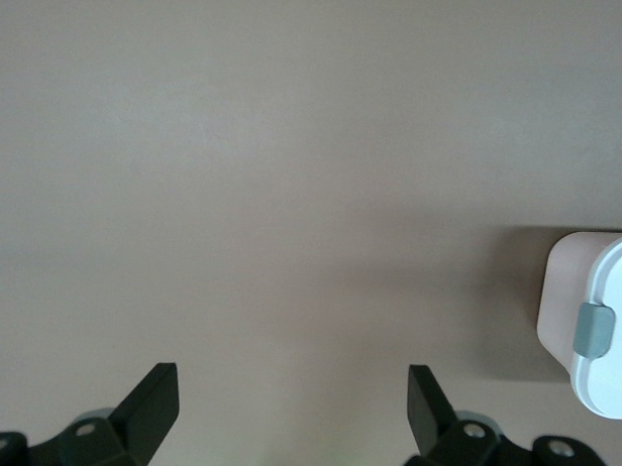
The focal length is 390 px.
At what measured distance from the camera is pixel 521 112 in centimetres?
56.0

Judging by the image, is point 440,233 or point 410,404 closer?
point 410,404

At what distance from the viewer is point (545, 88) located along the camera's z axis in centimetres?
55.4

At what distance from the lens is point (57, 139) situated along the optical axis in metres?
0.582

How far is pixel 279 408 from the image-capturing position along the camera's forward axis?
2.132 ft

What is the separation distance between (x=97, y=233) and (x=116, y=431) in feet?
1.858

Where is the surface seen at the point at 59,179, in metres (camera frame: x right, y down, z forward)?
(-0.379, -0.081, 0.592)

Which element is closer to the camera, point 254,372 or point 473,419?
point 473,419

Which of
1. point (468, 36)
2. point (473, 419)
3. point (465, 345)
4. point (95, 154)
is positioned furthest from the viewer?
point (465, 345)

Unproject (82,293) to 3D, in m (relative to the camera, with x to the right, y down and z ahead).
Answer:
(-0.363, 0.096, 0.622)

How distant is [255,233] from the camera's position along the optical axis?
59.9 centimetres

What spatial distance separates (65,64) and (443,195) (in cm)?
58.1

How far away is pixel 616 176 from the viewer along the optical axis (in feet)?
1.876

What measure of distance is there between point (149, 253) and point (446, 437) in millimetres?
582

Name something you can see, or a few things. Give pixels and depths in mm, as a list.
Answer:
- clip (594, 328): 446 mm

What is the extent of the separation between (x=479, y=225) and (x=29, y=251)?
2.284 ft

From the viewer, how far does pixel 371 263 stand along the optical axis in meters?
0.604

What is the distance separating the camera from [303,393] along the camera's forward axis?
0.644 m
